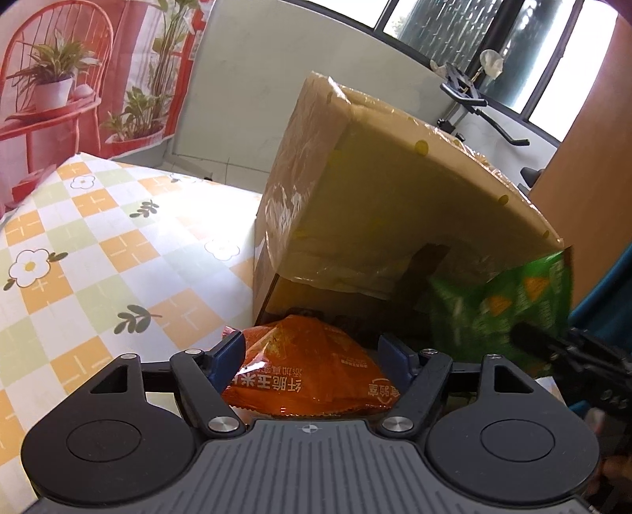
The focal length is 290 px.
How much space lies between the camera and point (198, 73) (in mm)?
1169

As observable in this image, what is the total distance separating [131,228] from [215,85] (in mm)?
1354

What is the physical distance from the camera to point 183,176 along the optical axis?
37.1 centimetres

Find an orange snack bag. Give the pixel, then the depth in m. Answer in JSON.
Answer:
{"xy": [304, 368], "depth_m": 0.163}

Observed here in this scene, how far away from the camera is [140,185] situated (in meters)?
0.32

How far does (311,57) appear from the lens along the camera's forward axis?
1.23 metres

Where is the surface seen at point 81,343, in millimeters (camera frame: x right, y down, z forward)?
(-165, 55, 157)

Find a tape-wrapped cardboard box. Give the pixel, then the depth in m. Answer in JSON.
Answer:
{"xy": [356, 189], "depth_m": 0.141}

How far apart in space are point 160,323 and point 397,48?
1820 mm

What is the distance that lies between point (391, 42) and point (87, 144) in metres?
1.60

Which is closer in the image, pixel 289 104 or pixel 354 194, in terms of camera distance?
pixel 354 194

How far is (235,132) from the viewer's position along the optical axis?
142.8 centimetres

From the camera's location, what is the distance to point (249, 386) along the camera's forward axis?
5.79 inches

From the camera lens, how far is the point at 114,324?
182 millimetres

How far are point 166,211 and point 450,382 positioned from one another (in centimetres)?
31.8

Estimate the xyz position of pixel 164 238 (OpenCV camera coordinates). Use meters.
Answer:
(-0.148, -0.029, 0.269)

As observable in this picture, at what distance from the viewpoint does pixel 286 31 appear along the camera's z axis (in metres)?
1.11

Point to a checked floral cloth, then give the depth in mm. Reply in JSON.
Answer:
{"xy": [99, 244], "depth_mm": 226}

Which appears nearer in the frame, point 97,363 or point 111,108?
point 97,363

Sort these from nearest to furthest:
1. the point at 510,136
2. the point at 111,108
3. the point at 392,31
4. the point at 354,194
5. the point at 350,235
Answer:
1. the point at 354,194
2. the point at 350,235
3. the point at 111,108
4. the point at 510,136
5. the point at 392,31
